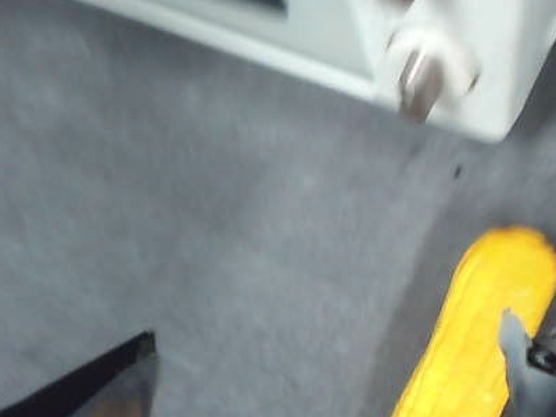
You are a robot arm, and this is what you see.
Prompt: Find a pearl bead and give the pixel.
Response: no pearl bead in view

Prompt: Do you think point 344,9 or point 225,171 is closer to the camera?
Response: point 344,9

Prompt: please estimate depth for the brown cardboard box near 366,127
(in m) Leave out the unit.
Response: no brown cardboard box visible

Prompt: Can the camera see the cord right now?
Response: no

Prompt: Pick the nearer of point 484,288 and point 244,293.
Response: point 484,288

